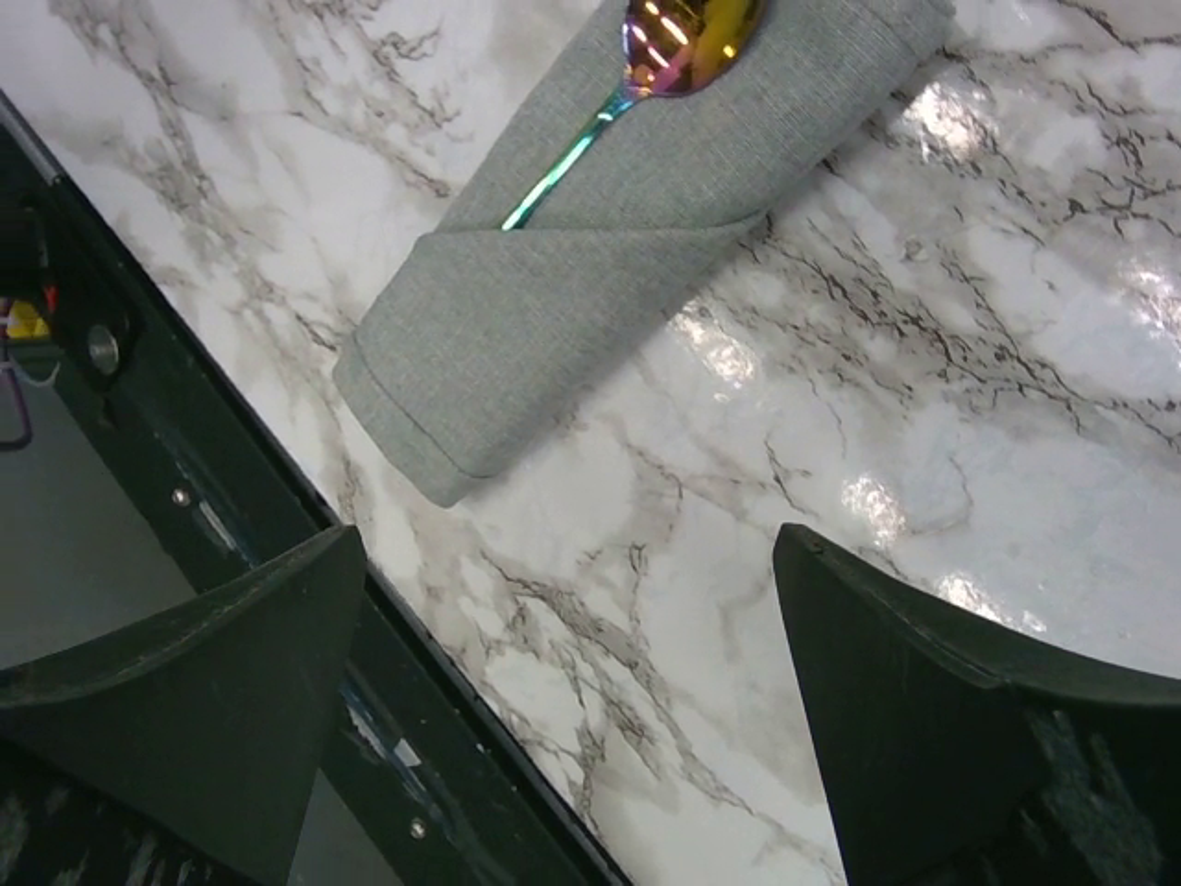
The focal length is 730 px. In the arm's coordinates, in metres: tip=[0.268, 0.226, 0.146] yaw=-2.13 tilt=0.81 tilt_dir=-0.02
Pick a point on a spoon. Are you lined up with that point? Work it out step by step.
Spoon: at (683, 45)
Where the gripper would land, going straight down: (749, 437)
Gap right in the picture ≈ -0.013 m
Gap up in the picture ≈ 0.123 m
Picture right, in the arm's axes = (cos(yaw), sin(yaw)) = (cos(-2.13), sin(-2.13)) = (-0.531, -0.848)
Picture up, in the arm's axes = (-sin(yaw), cos(yaw)) = (0.848, -0.531)
Move = gap right * picture right + gap up * picture up = -0.013 * (-0.531, -0.848) + 0.123 * (0.848, -0.531) = (0.111, -0.054) m
Goal = tip + move = (0.268, 0.226) + (0.111, -0.054) = (0.379, 0.172) m
Length of the move = sqrt(0.111^2 + (-0.054)^2) = 0.123 m
Lined up (within 0.02 m)? 0.123 >= 0.02, so no
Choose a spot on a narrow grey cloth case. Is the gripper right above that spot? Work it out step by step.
Narrow grey cloth case: at (493, 322)
Where the gripper would land, going straight down: (749, 437)
Gap right in the picture ≈ -0.091 m
Gap up in the picture ≈ 0.041 m
Picture right, in the arm's axes = (cos(yaw), sin(yaw)) = (cos(-2.13), sin(-2.13)) = (-0.531, -0.848)
Picture up, in the arm's axes = (-sin(yaw), cos(yaw)) = (0.848, -0.531)
Move = gap right * picture right + gap up * picture up = -0.091 * (-0.531, -0.848) + 0.041 * (0.848, -0.531) = (0.083, 0.055) m
Goal = tip + move = (0.268, 0.226) + (0.083, 0.055) = (0.351, 0.281) m
Length of the move = sqrt(0.083^2 + 0.055^2) = 0.100 m
Lined up (within 0.02 m)? 0.100 >= 0.02, so no
